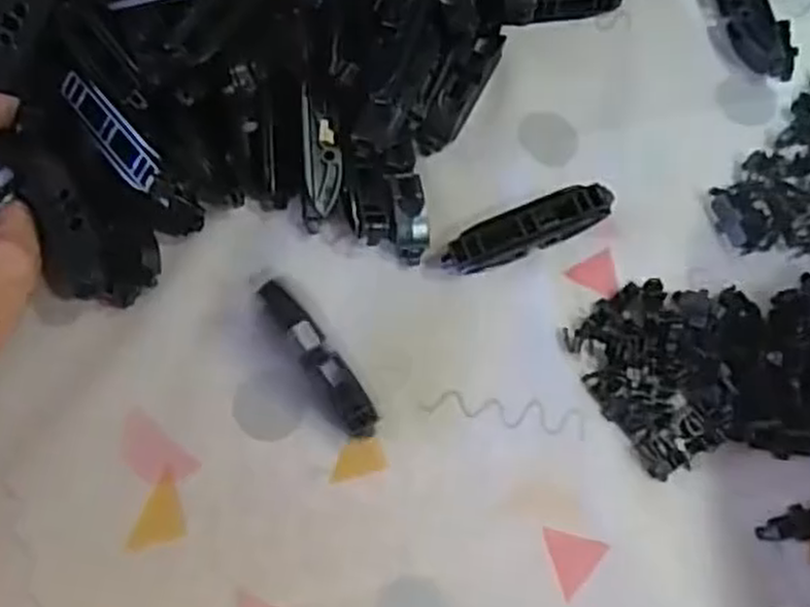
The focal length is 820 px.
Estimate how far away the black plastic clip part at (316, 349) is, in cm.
35.5
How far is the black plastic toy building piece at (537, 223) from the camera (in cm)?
37.8
